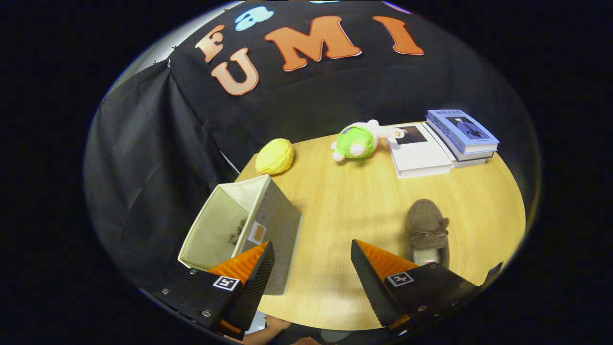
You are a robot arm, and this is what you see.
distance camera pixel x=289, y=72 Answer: approximately 55.2 cm
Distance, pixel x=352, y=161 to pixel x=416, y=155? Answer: approximately 20.8 cm
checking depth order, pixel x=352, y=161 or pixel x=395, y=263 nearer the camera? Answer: pixel x=395, y=263
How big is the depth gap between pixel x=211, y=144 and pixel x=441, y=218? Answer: approximately 68.6 cm
